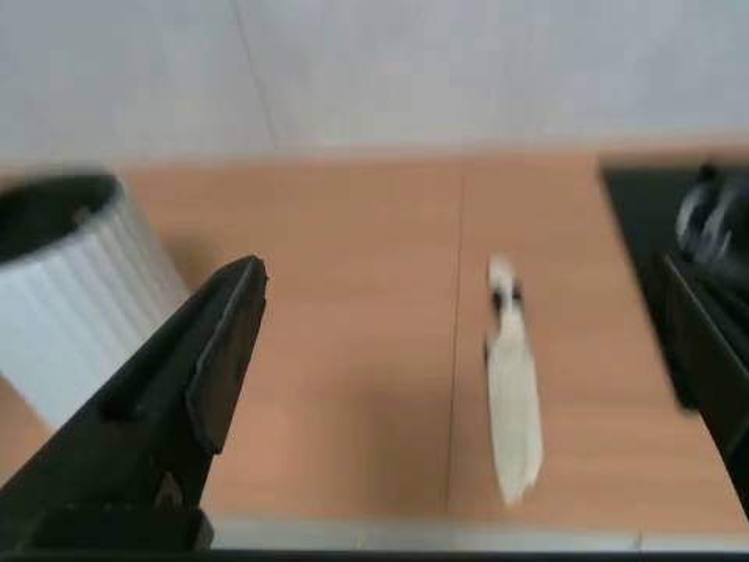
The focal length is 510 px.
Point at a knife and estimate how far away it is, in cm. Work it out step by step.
Location: (511, 389)
Endpoints: (488, 381), (536, 377)
Span in pixels = √((536 - 488)² + (381 - 377)²) = 48 px
Real span ≈ 4.3 cm
Distance from the camera = focal length × real span / span in pixels = 510 × 4.3 / 48 = 45.7 cm
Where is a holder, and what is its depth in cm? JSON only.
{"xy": [41, 297], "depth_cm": 32.9}
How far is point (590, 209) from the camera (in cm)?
66.6
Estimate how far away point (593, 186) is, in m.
0.707
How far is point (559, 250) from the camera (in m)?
0.610
